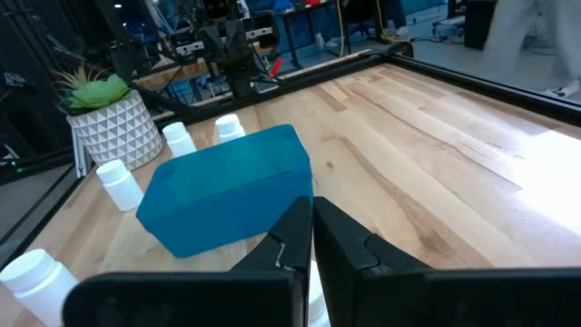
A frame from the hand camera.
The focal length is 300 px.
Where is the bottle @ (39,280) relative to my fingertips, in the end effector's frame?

left 0.235m, down 0.136m, forward 0.113m

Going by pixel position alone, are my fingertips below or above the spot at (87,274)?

above

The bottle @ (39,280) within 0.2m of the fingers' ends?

nope

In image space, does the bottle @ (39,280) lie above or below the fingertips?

below

